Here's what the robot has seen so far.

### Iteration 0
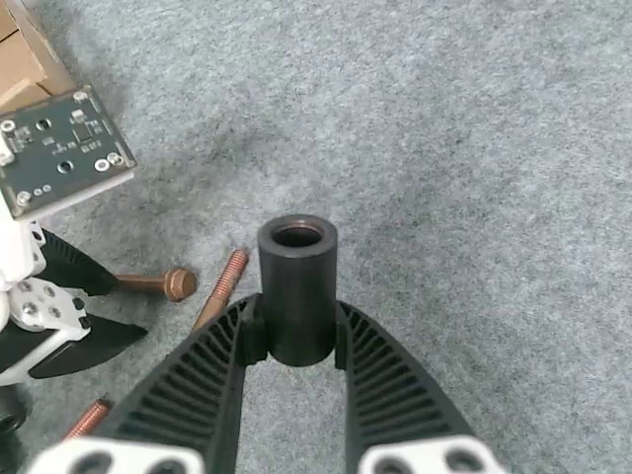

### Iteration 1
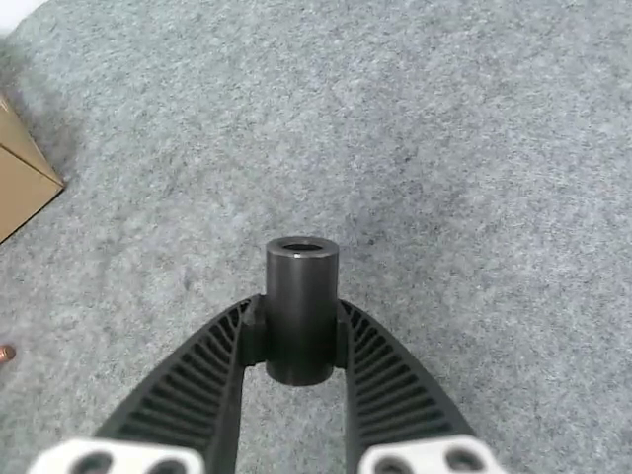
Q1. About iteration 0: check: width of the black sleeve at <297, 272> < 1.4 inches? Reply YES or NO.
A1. YES

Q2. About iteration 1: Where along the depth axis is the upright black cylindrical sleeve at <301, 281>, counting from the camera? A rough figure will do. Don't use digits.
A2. five inches

